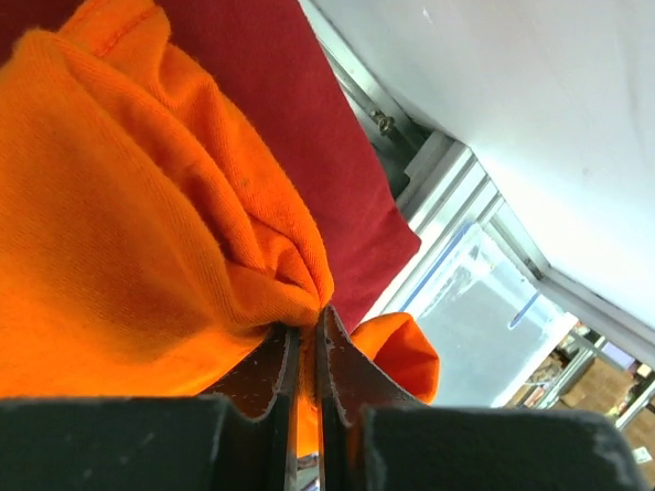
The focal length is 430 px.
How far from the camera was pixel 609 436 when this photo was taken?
3.2 cm

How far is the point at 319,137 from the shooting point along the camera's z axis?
0.18 metres

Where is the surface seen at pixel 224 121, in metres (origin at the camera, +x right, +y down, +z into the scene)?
(-0.029, -0.035, 0.123)

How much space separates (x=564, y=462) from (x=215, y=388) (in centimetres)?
6.3

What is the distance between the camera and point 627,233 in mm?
220

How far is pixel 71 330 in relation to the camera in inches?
5.40

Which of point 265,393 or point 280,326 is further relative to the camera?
point 280,326

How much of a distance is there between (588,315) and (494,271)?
14.4 centimetres

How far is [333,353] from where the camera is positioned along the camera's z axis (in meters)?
0.10

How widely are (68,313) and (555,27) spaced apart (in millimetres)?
158

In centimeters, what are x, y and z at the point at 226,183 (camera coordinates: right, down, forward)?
(-2.8, -1.7, 12.1)

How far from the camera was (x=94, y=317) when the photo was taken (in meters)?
0.14

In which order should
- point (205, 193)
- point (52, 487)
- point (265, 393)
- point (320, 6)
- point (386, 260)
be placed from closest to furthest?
1. point (52, 487)
2. point (265, 393)
3. point (205, 193)
4. point (320, 6)
5. point (386, 260)

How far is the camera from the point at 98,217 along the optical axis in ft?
0.38

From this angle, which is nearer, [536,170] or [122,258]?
[122,258]

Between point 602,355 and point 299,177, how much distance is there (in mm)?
3452

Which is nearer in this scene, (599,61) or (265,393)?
(265,393)

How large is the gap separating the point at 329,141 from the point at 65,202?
0.11 metres

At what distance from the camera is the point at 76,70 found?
96mm

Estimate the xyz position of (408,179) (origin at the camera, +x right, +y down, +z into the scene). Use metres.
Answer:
(0.053, -0.044, 0.287)

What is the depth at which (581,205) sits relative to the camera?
226 mm

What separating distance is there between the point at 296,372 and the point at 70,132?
0.08 metres

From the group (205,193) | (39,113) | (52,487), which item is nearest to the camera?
(52,487)
